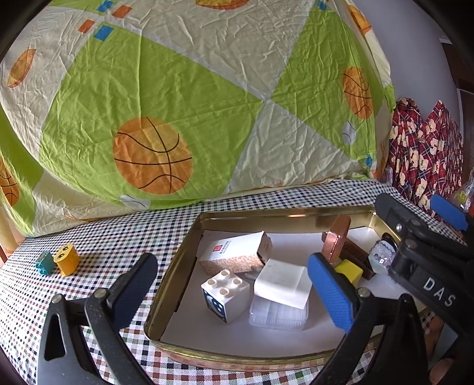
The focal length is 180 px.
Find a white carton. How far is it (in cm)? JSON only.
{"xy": [239, 253], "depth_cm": 18.1}
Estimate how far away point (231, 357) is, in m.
0.083
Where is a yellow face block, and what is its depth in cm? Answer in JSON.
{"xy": [346, 268], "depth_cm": 15.3}
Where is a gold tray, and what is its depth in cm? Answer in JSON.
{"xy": [288, 221], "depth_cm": 25.8}
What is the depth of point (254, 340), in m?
0.129
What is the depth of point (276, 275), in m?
0.144
